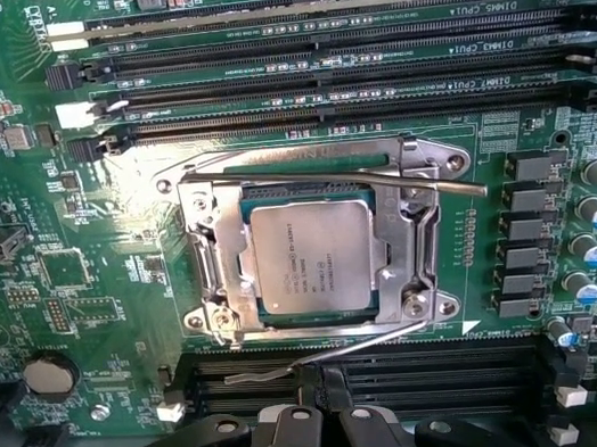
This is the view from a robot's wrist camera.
- Depth to point (x=161, y=26), please. Report lengths in centimeters.
- Approx. 12.3 cm
- Depth to the motherboard near (x=91, y=273), please. Report lengths in centimeters.
- Approx. 16.6 cm
- Depth to the socket near (x=399, y=240), please. Report lengths in centimeters.
- Approx. 15.1 cm
- Depth to point (x=259, y=51), please. Report lengths in centimeters.
- Approx. 12.8 cm
- Depth to point (x=466, y=141), please. Report lengths in centimeters.
- Approx. 14.1 cm
- Depth to point (x=296, y=130), please. Report lengths in centimeters.
- Approx. 13.7 cm
- Compute the depth of point (x=186, y=256) in camera coordinates. Report lengths in centimeters.
- Approx. 16.2 cm
